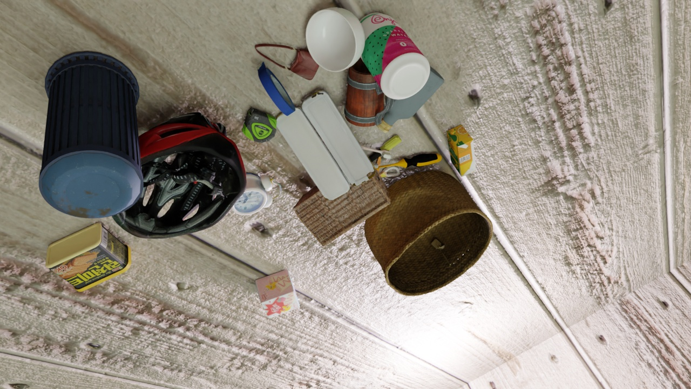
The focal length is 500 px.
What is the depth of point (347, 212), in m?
1.056
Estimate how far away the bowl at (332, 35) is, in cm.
85.3
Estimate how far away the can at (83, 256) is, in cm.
104.6
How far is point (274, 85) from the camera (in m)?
0.882
